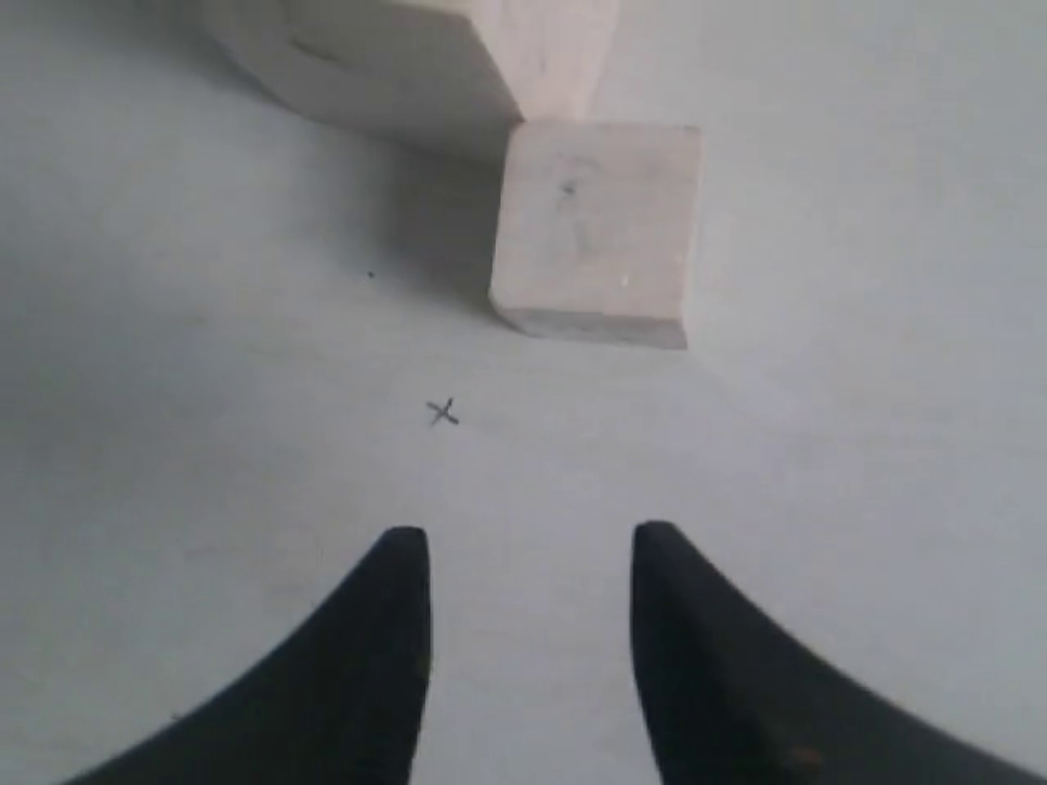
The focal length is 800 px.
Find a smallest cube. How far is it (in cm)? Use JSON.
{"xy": [597, 224], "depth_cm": 16.4}
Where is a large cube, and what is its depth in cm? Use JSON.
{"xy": [442, 74], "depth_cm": 15.9}
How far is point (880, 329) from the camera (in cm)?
18.4
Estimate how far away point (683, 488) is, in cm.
19.1
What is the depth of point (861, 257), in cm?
18.7
